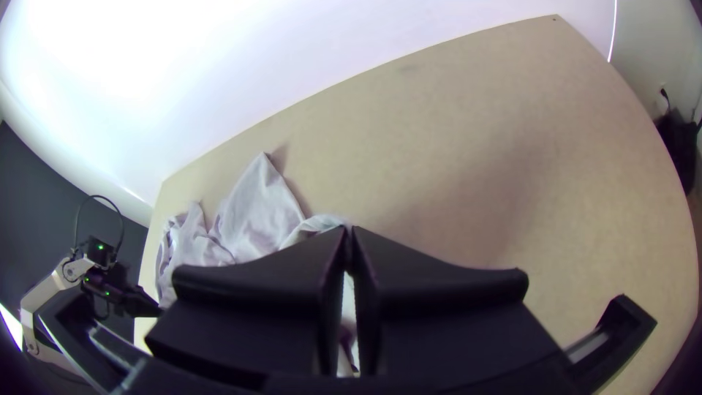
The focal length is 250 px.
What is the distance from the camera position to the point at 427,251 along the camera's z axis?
22.4 cm

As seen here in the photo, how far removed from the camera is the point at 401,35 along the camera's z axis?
1.214 feet

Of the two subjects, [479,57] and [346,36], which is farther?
[346,36]

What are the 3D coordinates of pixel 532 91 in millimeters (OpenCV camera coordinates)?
(225, -93, 239)

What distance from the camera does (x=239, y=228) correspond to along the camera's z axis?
0.366 m

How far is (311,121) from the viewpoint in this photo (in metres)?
0.423

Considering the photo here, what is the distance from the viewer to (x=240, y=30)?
35.9cm

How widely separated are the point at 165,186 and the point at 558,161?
100.9 centimetres

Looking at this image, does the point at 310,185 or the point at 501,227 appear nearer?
the point at 501,227

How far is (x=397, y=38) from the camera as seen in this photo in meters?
0.375

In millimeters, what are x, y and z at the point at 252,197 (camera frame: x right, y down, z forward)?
(-159, 49, 388)

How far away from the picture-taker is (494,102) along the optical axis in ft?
0.861

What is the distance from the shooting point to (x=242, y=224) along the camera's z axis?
36.7cm

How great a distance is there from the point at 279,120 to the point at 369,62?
0.207 metres

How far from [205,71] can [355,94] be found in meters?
0.310

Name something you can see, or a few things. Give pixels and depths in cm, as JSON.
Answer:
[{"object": "t-shirt", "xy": [253, 212], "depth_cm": 36.7}]

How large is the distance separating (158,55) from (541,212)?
0.659 m
